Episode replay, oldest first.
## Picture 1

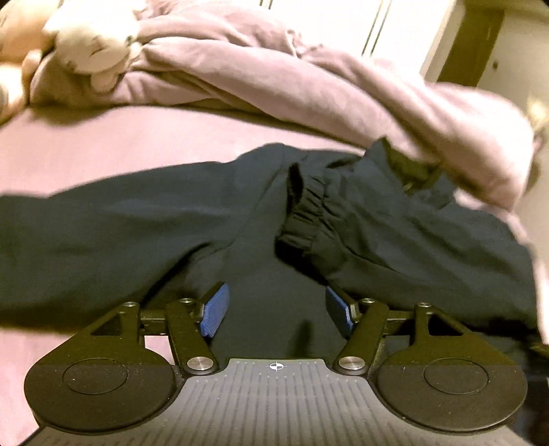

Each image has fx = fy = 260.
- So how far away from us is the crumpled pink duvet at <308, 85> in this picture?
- about 395mm
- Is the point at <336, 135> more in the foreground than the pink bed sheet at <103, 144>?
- no
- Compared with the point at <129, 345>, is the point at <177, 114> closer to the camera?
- no
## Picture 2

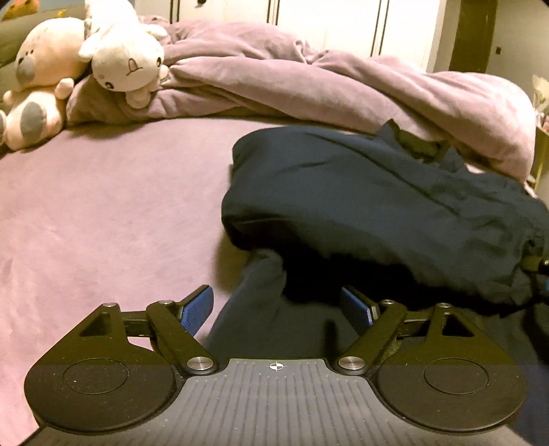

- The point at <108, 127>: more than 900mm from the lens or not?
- no
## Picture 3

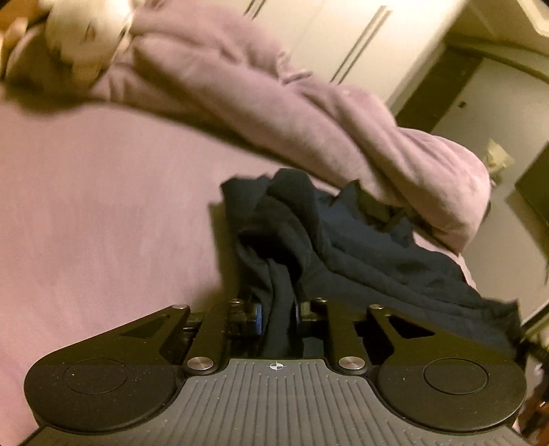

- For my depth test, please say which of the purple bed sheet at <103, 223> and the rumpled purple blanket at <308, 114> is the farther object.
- the rumpled purple blanket
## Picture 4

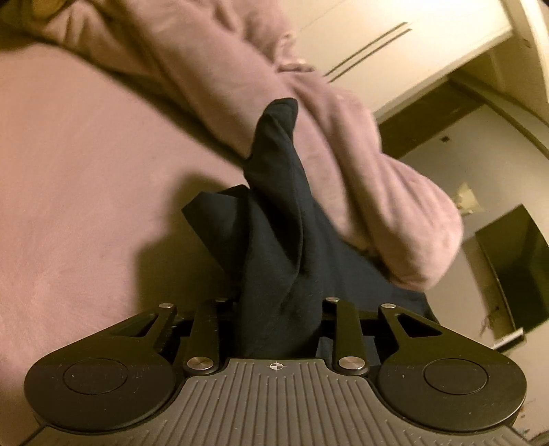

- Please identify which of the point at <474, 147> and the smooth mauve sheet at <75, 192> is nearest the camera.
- the smooth mauve sheet at <75, 192>
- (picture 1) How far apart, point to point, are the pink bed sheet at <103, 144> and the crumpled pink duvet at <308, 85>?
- about 349mm
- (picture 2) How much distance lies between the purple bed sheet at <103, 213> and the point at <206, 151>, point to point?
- about 196mm
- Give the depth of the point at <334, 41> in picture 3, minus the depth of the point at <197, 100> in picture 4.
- 1163mm
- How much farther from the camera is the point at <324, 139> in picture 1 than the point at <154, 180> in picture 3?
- 138mm
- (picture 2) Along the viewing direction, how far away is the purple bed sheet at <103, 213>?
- about 267mm
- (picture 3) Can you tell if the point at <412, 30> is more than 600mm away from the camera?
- yes
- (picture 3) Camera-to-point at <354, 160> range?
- about 487mm
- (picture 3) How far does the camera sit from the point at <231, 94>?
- about 385mm
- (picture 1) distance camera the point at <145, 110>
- about 404mm
